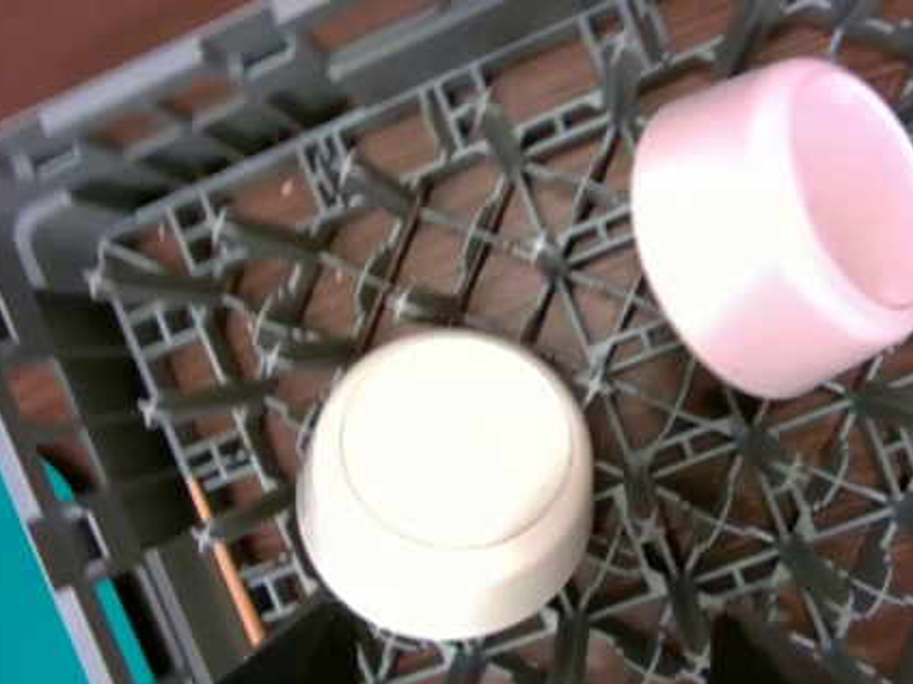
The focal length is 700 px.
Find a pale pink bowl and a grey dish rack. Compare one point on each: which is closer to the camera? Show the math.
Pale pink bowl: at (784, 201), depth ≈ 20.0 cm
Grey dish rack: at (344, 236), depth ≈ 33.8 cm
Comparison: 20.0 < 33.8
Closer to the camera: pale pink bowl
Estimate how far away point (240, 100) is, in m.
0.280
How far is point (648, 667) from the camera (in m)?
0.320
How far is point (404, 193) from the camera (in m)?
0.307
